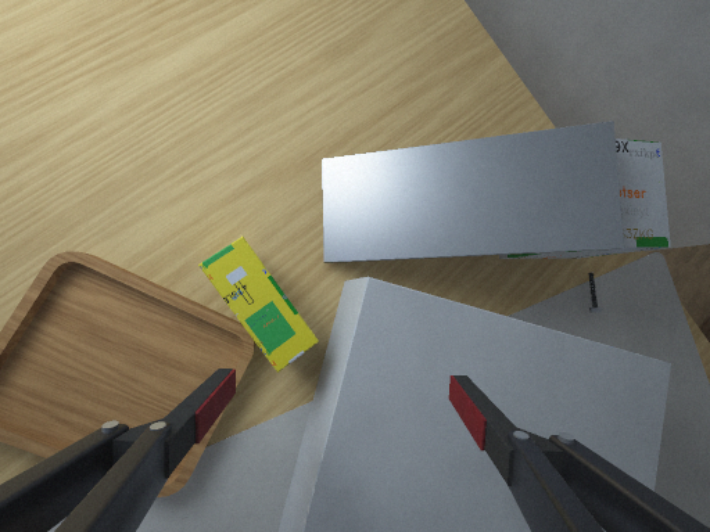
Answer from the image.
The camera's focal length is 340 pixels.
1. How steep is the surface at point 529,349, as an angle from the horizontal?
About 0 degrees
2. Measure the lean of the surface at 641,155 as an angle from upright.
About 90 degrees
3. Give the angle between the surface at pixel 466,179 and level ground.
About 27 degrees
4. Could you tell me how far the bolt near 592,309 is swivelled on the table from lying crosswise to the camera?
About 85 degrees
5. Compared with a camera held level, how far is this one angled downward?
About 77 degrees
